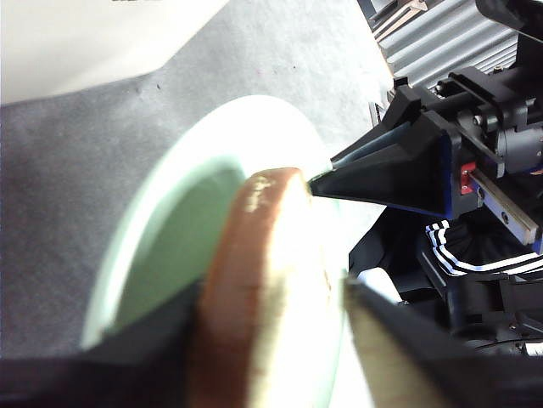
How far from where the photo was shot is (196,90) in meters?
0.380

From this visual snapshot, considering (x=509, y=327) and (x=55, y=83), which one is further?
(x=509, y=327)

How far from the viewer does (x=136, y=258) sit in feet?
0.470

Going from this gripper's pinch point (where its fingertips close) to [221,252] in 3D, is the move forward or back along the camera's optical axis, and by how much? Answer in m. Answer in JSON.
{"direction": "back", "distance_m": 0.027}

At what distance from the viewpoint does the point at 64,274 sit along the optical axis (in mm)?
240

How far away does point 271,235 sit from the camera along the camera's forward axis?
0.105 metres

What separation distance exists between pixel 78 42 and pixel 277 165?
131 millimetres

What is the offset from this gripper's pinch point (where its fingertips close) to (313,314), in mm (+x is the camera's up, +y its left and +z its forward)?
(-9, -12, -8)

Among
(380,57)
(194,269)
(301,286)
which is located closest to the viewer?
(301,286)

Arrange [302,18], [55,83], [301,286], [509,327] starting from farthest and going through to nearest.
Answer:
[302,18] → [509,327] → [55,83] → [301,286]

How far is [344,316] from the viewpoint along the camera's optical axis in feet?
0.713

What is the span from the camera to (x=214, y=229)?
0.640ft

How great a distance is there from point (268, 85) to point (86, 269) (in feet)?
1.041

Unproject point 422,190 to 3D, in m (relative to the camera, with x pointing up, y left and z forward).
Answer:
(0.008, -0.079, 0.212)

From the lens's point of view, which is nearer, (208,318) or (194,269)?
(208,318)

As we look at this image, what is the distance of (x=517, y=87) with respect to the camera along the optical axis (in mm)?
203

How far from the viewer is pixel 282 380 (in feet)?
0.328

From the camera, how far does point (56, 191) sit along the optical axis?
9.92 inches

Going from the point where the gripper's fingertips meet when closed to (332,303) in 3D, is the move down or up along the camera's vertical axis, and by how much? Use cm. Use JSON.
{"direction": "down", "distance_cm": 2.6}

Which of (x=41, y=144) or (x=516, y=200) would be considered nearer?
(x=516, y=200)

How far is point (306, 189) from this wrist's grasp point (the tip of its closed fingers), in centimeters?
3.5

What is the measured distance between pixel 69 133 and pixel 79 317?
4.91 inches

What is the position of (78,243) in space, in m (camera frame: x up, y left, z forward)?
(-0.025, 0.130, 0.252)

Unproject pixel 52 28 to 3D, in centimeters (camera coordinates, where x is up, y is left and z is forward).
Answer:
(8.2, 10.6, 18.1)

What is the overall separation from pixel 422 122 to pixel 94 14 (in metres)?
0.173

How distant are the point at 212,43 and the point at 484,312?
444 mm

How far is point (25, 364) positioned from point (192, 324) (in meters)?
0.040
